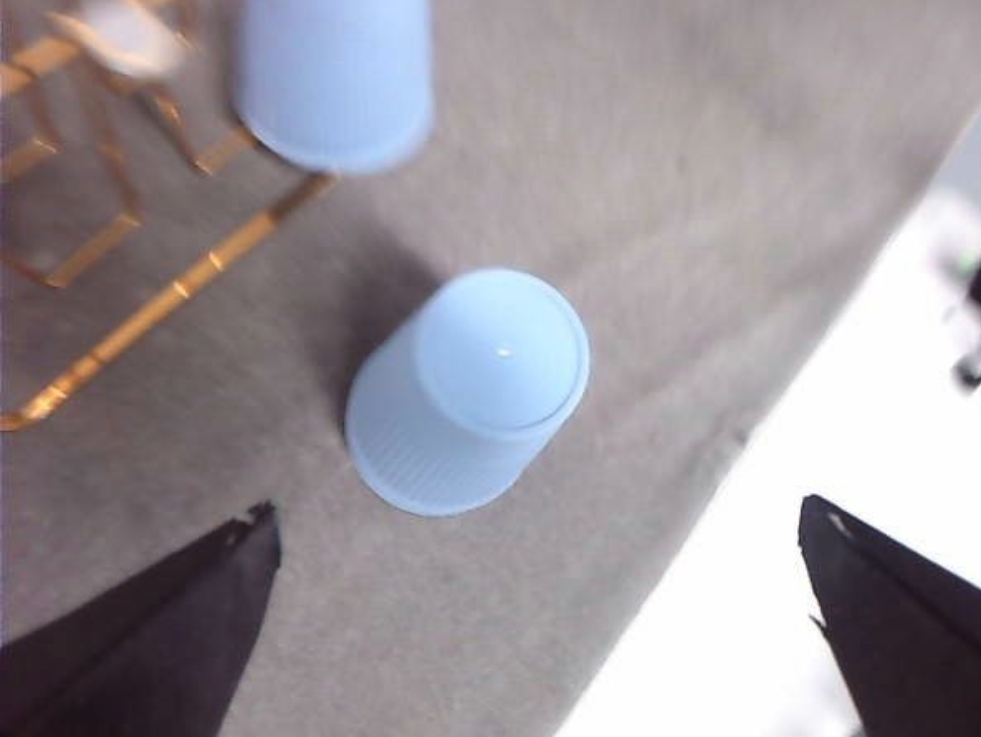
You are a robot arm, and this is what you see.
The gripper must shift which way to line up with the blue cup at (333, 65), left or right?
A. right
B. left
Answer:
B
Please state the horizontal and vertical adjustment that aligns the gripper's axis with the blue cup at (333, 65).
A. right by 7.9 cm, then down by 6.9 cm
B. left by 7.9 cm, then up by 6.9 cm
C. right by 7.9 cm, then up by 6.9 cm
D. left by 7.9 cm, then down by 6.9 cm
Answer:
B
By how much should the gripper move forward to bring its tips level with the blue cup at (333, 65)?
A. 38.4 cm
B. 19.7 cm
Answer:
B
